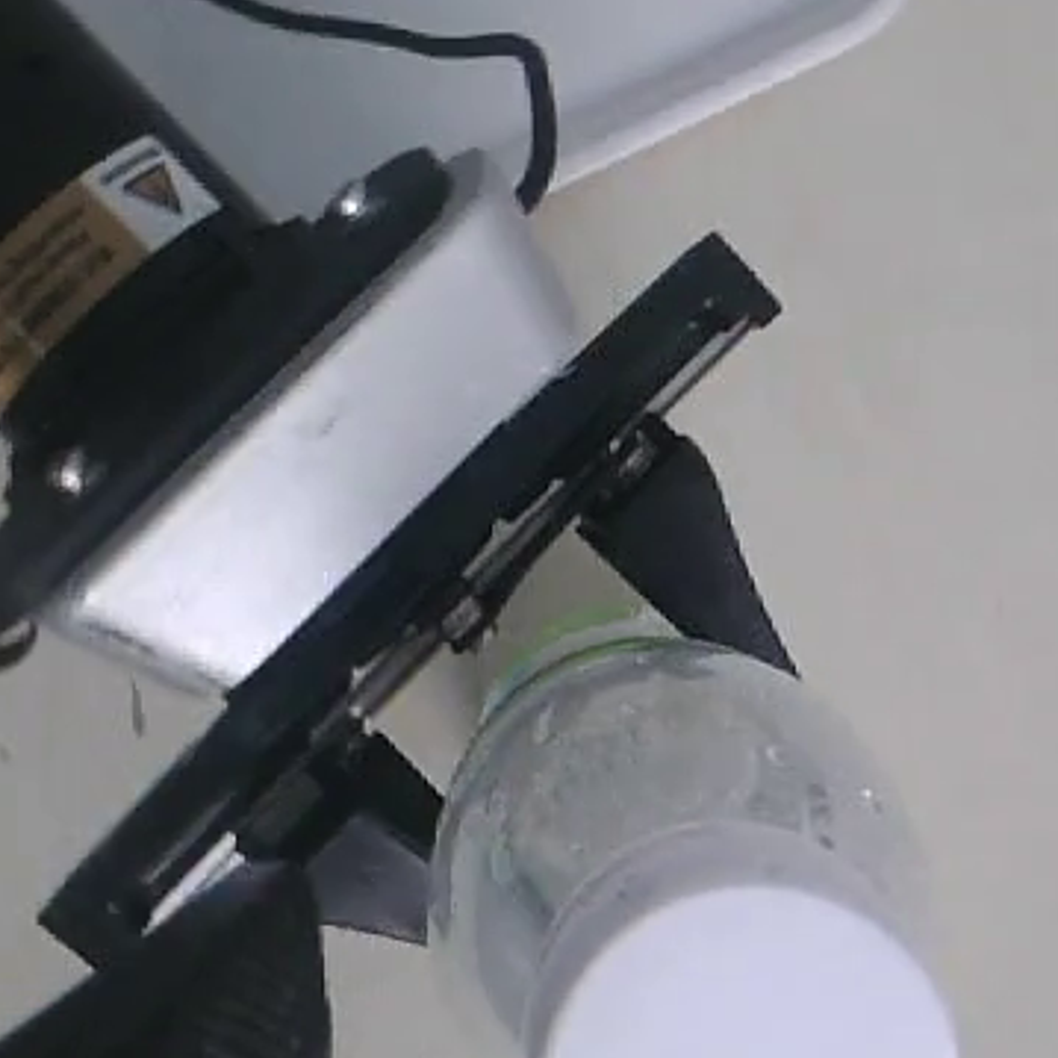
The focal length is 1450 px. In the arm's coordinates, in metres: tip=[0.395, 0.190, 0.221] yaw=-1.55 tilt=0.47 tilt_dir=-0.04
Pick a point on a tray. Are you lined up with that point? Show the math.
Tray: at (667, 16)
Going straight down, the gripper lands at: (752, 942)
Offset right in the picture: about -0.013 m
Offset up in the picture: about 0.208 m
Picture right, in the arm's axes = (cos(yaw), sin(yaw)) = (cos(-1.55), sin(-1.55)) = (0.021, -1.000)
Picture up, in the arm's axes = (-sin(yaw), cos(yaw)) = (1.000, 0.021)
Move = offset right * picture right + offset up * picture up = -0.013 * (0.021, -1.000) + 0.208 * (1.000, 0.021) = (0.208, 0.017) m
New position = tip + move = (0.395, 0.190) + (0.208, 0.017) = (0.603, 0.207) m
Distance to move = sqrt(0.208^2 + 0.017^2) = 0.209 m
Lined up (within 0.02 m)? 0.209 >= 0.02, so no
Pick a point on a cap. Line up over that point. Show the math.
Cap: at (744, 1053)
Going straight down, the gripper lands at: (752, 942)
Offset right in the picture: about 0.000 m
Offset up in the picture: about -0.010 m
Picture right, in the arm's axes = (cos(yaw), sin(yaw)) = (cos(-1.55), sin(-1.55)) = (0.021, -1.000)
Picture up, in the arm's axes = (-sin(yaw), cos(yaw)) = (1.000, 0.021)
Move = offset right * picture right + offset up * picture up = 0.000 * (0.021, -1.000) + (-0.010) * (1.000, 0.021) = (-0.010, 0.000) m
New position = tip + move = (0.395, 0.190) + (-0.010, 0.000) = (0.385, 0.190) m
Distance to move = sqrt((-0.010)^2 + 0.000^2) = 0.010 m
Already lined up (within 0.02 m)? 0.010 < 0.02, so yes
